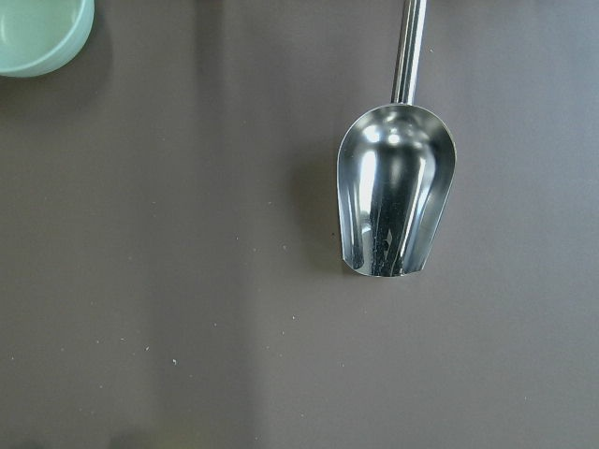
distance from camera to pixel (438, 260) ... 388 mm
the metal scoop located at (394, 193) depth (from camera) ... 367 mm
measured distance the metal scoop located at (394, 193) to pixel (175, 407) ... 270 mm
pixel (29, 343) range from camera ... 390 mm
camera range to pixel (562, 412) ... 382 mm
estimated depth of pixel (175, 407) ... 386 mm
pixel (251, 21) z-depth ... 399 mm
